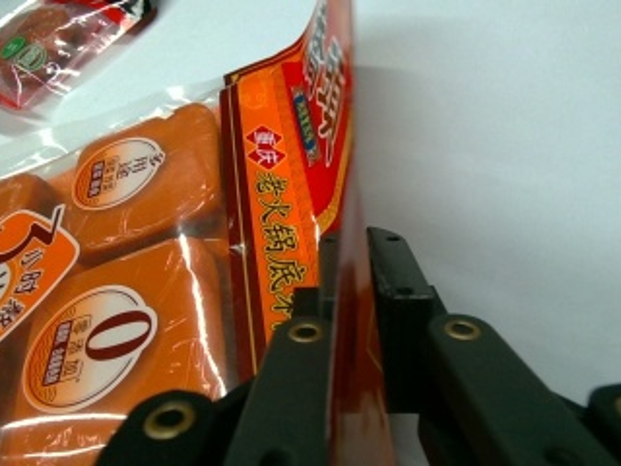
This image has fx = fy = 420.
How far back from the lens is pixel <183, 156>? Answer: Roughly 15 cm
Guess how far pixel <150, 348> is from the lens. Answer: Roughly 11 cm
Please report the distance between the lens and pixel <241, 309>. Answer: Roughly 11 cm
